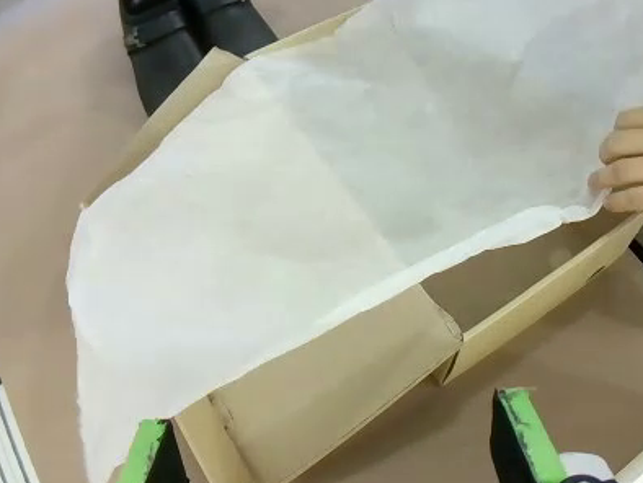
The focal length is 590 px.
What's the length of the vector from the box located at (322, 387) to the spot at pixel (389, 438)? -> Looks like 2.8 in.
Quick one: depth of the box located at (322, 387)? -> Maybe 19.4 in.
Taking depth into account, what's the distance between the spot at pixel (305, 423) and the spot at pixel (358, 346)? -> About 3.1 in, straight-line.
